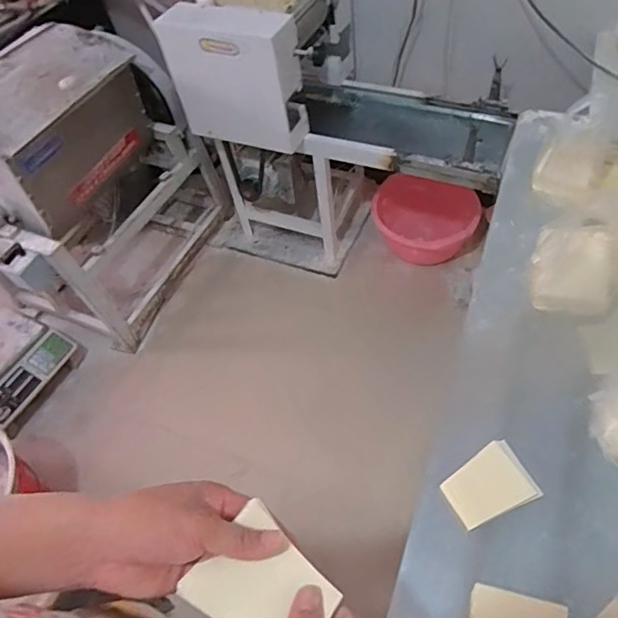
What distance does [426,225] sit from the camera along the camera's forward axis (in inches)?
80.76

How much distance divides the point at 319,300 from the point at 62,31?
1218 mm

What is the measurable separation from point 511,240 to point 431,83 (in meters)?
1.06

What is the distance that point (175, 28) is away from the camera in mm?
1362

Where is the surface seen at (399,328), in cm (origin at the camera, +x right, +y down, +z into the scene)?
(35.0, 7.4, 190.2)

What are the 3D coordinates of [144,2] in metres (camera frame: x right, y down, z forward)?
(-0.483, -0.904, 1.456)

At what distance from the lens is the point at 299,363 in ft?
6.13

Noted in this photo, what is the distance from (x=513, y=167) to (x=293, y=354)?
3.558 ft

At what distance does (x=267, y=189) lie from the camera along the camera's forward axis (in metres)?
1.83

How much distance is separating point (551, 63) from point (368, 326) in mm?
1115

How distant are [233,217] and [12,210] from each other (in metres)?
0.90

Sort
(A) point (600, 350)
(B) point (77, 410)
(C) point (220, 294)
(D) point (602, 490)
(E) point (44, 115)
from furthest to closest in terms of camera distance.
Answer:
(C) point (220, 294)
(B) point (77, 410)
(E) point (44, 115)
(A) point (600, 350)
(D) point (602, 490)

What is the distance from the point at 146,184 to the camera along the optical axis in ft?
7.05

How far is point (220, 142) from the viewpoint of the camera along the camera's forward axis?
5.427 ft

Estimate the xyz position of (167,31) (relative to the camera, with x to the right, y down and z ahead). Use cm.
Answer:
(-39.2, -77.1, 137.3)

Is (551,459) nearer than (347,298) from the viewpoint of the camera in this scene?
Yes

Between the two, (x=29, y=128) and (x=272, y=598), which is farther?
(x=29, y=128)

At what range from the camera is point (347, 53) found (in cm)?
170.4

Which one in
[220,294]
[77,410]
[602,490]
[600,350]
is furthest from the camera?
[220,294]

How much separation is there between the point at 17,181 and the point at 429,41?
1.33 meters

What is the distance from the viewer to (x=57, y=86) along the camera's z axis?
1.33 meters

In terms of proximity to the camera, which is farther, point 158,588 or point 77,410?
point 77,410

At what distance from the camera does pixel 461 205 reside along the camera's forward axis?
6.496 ft
